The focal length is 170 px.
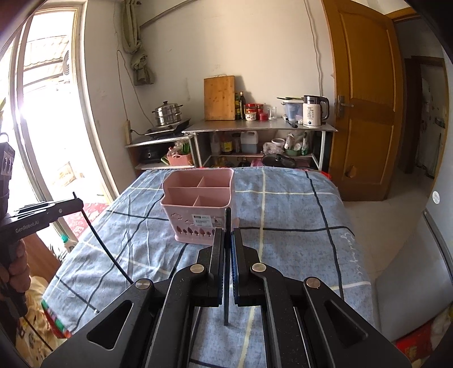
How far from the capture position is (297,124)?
1.207 meters

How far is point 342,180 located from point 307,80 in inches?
38.67

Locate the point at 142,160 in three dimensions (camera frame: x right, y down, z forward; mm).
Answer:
(-858, -305, 1659)

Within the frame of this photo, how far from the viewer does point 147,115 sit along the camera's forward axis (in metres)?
1.683

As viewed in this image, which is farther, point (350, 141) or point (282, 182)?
point (350, 141)

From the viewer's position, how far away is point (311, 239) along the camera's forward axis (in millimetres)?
345

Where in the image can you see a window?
(49, 113)

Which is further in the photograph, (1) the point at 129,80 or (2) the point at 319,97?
(1) the point at 129,80

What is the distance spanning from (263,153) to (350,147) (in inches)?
32.19

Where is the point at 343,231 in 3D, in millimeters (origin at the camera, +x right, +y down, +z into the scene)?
(280, 98, 336)

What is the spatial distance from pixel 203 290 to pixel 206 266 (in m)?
0.016

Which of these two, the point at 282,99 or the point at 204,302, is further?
the point at 282,99

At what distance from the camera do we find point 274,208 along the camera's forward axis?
45.3 centimetres

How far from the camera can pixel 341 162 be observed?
49.55 inches

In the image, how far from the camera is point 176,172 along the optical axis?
401 millimetres

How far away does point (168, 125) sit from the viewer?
141.1 centimetres

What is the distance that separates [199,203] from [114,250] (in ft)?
0.890

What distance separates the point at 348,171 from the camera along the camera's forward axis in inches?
50.42
